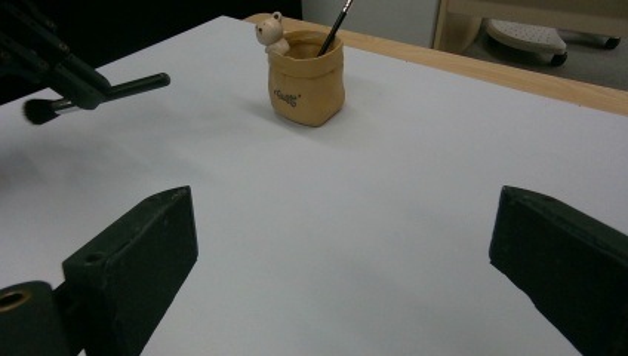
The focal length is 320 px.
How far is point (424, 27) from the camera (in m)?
1.385
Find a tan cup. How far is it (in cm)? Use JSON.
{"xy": [305, 86], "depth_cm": 31.5}
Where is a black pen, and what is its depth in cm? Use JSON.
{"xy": [338, 24], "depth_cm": 32.3}
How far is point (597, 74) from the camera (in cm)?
148.0
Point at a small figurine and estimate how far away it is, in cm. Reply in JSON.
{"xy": [268, 28], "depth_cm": 30.2}
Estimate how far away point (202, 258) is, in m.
0.242
